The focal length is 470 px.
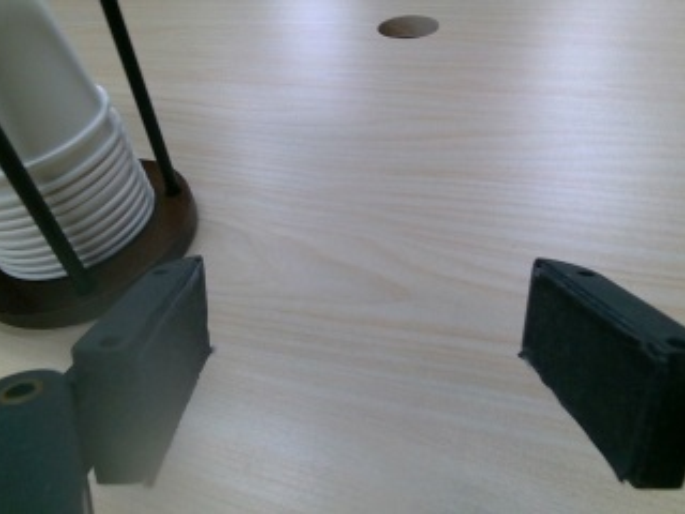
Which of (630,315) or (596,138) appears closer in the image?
(630,315)

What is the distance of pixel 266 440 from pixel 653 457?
0.360 feet

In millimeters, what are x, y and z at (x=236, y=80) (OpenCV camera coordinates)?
(-78, -129, 337)

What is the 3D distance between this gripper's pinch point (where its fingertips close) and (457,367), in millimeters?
68

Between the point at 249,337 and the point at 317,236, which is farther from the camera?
the point at 317,236

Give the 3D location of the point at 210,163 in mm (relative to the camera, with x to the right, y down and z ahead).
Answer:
(-75, -53, 263)

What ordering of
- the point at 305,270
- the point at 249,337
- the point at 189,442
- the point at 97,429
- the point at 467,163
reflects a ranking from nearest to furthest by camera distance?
the point at 97,429, the point at 189,442, the point at 249,337, the point at 305,270, the point at 467,163

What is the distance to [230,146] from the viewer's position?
0.902 feet

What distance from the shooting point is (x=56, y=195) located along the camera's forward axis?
171 millimetres

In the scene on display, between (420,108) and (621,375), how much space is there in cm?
24.3

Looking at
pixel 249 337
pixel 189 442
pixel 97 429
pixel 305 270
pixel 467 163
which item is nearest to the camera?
pixel 97 429

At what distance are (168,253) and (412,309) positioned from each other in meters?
0.108

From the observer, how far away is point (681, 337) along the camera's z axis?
0.224 ft

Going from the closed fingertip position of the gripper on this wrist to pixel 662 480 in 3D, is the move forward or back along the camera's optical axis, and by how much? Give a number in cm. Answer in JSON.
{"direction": "back", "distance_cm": 4.2}

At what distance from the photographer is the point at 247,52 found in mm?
370

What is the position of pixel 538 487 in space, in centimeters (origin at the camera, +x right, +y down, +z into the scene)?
(5.5, 6.5, 13.4)

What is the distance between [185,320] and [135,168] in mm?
147

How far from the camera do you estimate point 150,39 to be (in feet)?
1.341

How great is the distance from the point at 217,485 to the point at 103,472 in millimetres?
82

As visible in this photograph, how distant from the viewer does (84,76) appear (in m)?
0.175

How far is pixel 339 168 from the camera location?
25.1 centimetres

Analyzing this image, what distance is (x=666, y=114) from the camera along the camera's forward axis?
0.860 ft

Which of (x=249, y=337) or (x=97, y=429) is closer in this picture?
(x=97, y=429)

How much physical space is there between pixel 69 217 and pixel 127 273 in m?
0.031

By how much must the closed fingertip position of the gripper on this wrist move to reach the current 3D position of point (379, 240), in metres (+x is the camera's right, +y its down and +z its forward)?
(0.012, -0.014, 0.097)

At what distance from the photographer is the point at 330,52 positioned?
357 millimetres

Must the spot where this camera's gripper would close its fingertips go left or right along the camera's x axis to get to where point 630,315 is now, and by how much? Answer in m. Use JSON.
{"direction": "right", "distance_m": 0.041}
